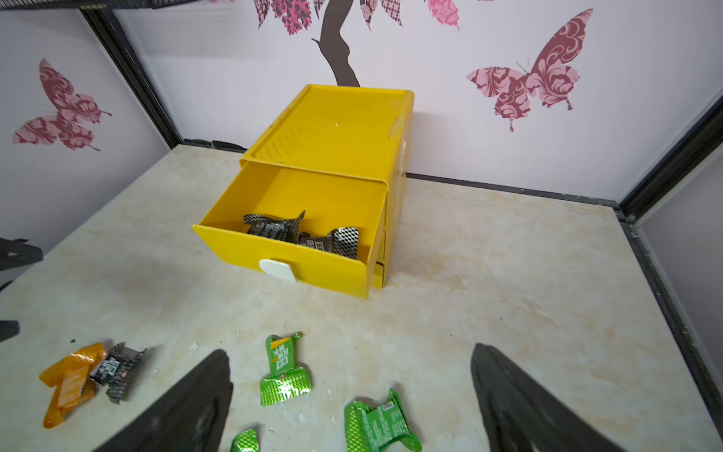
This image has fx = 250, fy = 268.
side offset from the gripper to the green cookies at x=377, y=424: right: 3cm
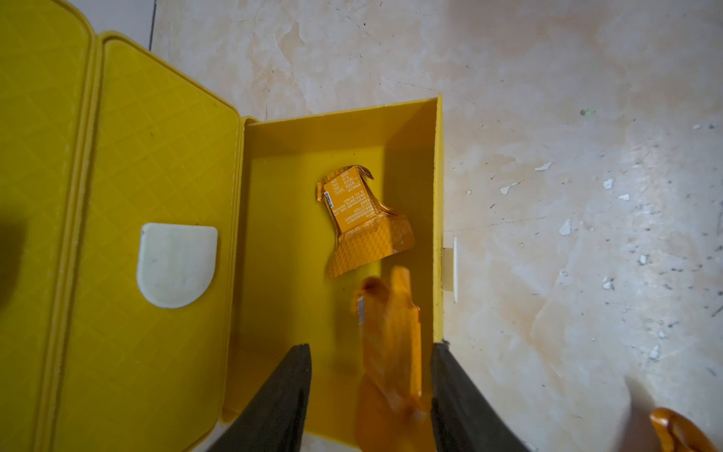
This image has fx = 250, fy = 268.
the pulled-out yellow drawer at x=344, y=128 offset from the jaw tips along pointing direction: 13cm
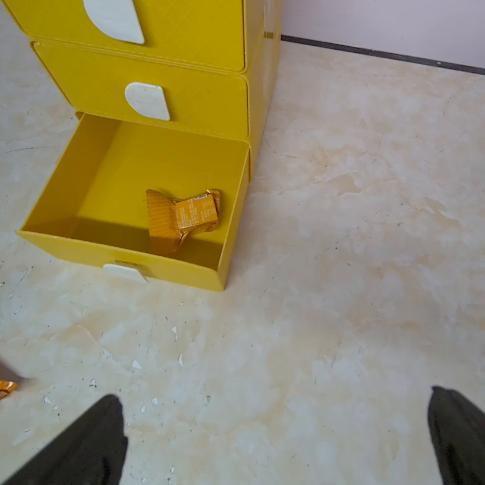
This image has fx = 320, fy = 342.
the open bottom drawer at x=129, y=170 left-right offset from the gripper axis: left: 19cm
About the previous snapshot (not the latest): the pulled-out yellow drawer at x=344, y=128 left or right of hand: left
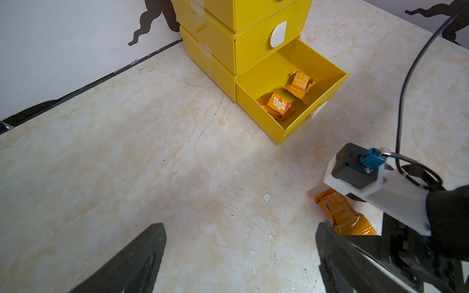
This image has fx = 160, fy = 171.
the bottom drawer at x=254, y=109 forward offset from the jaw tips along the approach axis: 24cm
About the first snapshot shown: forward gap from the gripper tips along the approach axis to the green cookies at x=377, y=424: 11cm
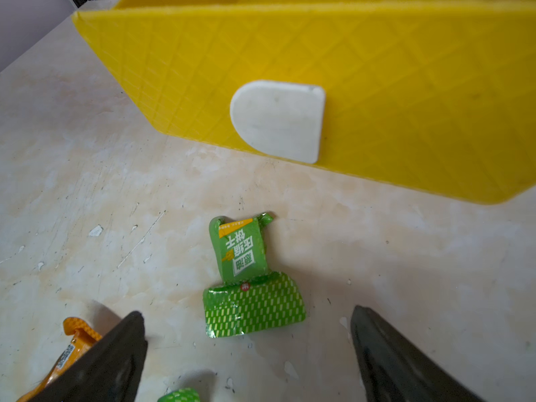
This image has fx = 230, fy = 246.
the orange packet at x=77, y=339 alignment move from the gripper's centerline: left: 12cm / down: 6cm
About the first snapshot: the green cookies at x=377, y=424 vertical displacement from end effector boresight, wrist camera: down: 26cm
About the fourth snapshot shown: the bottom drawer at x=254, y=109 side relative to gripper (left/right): right
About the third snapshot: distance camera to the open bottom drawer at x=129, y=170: 39cm
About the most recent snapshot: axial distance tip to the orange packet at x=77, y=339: 3cm
